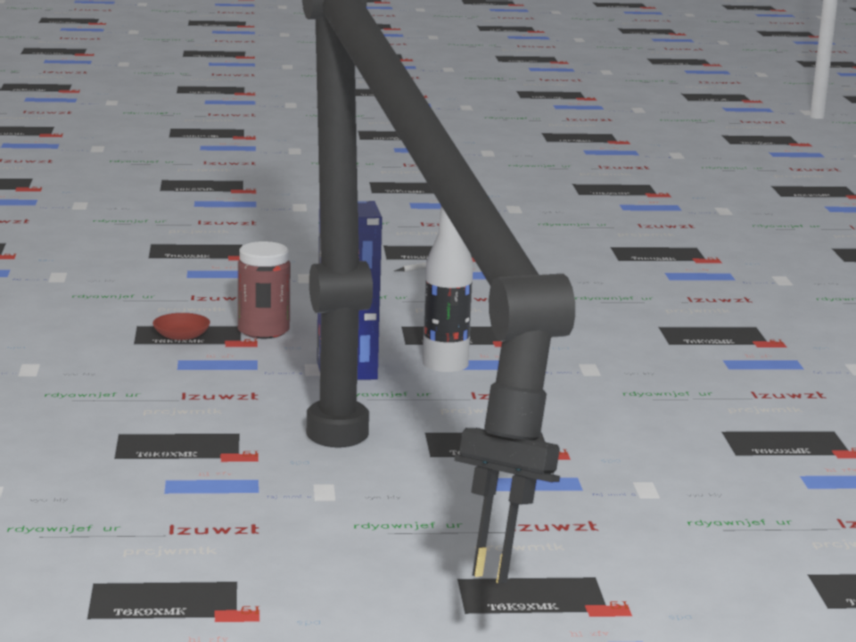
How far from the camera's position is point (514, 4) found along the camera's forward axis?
4.783 meters

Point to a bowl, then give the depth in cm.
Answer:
(181, 325), 241.1 cm

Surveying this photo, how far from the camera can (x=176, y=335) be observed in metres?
2.353

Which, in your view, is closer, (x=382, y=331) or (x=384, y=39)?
(x=384, y=39)

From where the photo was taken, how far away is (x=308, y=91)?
147.62 inches

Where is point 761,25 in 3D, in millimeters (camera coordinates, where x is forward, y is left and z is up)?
(4635, -862, 765)

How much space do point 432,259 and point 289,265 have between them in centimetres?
21.8

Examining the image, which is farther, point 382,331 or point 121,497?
point 382,331

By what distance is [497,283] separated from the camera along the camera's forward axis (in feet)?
5.117

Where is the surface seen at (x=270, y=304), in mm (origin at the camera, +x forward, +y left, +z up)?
(2366, 208, 22)

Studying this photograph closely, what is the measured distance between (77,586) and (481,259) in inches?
20.39

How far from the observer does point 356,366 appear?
2.060 m

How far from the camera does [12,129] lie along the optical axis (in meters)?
3.366

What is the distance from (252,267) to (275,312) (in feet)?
0.226

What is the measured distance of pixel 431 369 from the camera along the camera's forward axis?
2.308 meters

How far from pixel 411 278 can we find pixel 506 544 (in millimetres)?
1113

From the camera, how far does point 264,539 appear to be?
184.8 centimetres

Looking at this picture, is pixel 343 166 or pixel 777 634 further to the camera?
pixel 343 166
